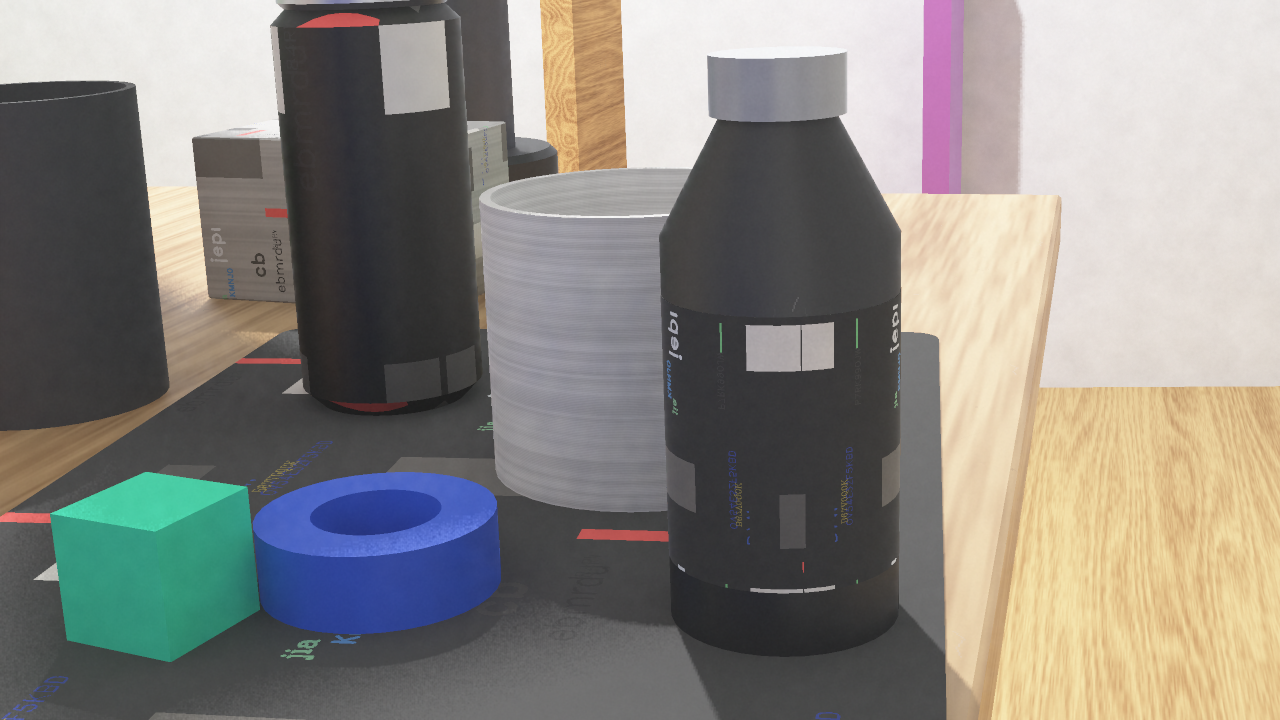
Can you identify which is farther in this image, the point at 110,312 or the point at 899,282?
the point at 110,312

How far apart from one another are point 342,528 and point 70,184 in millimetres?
193

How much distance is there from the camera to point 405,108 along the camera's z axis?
52.0 cm

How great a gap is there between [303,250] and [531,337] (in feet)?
0.404

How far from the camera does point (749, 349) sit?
1.126 feet

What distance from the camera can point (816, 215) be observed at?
0.339 meters

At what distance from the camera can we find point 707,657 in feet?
1.185

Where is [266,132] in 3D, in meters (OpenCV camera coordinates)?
(-0.165, -0.100, 0.726)

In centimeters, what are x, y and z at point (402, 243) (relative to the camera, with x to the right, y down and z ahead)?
(-7.6, -3.7, 52.9)

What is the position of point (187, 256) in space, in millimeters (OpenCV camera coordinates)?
(-230, -53, 837)

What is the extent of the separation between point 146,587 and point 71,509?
0.028 metres

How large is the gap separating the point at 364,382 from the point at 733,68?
236mm

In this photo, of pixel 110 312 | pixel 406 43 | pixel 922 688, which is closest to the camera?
pixel 922 688

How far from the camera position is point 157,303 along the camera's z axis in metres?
0.584

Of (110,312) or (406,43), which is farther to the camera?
(110,312)

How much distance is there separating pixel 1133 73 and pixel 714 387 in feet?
9.756

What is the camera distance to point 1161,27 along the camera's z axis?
3.096 m

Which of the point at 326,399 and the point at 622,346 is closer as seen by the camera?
the point at 622,346

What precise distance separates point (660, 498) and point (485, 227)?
90mm

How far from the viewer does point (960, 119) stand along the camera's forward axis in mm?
3117

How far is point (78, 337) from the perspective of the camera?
550 mm

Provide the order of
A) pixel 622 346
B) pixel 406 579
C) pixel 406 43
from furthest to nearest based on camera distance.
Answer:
1. pixel 406 43
2. pixel 622 346
3. pixel 406 579

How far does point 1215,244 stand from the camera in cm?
319.1
